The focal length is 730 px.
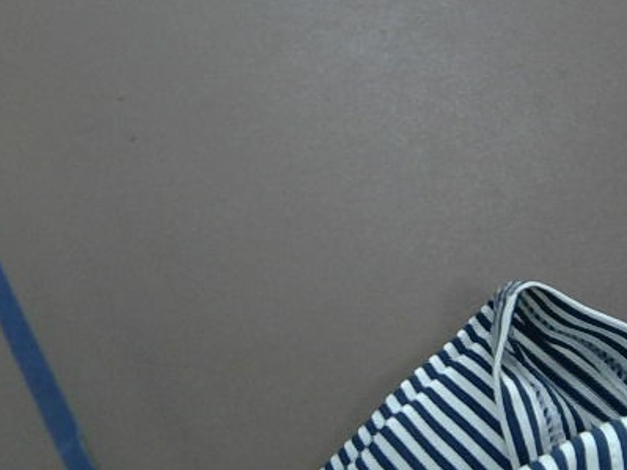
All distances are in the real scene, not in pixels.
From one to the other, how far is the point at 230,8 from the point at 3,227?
0.129 metres

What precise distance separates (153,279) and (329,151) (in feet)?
0.264

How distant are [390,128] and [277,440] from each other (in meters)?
0.118

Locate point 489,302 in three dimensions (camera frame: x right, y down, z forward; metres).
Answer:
(0.057, 0.022, 0.235)

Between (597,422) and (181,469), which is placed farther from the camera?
(181,469)

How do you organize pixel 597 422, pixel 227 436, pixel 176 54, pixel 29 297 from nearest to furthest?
pixel 597 422 < pixel 227 436 < pixel 29 297 < pixel 176 54

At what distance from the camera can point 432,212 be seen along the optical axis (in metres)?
0.254

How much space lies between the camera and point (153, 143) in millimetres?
295

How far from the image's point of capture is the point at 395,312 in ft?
0.804

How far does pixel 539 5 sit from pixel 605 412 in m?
0.153

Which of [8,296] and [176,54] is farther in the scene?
[176,54]

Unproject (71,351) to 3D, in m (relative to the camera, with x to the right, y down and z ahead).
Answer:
(-0.087, 0.042, 0.271)

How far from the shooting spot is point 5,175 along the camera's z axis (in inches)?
12.10

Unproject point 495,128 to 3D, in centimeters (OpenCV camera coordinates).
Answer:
(6.6, -3.9, 25.9)

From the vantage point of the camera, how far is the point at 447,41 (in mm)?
277

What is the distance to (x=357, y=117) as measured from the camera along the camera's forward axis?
275 millimetres

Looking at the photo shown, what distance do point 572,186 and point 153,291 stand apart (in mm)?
154

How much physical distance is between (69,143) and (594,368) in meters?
0.220

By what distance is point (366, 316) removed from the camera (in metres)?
0.247

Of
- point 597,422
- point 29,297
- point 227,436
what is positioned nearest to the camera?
point 597,422

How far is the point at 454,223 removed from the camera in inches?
9.85

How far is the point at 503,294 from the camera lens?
226 mm

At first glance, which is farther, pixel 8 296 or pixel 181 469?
pixel 8 296
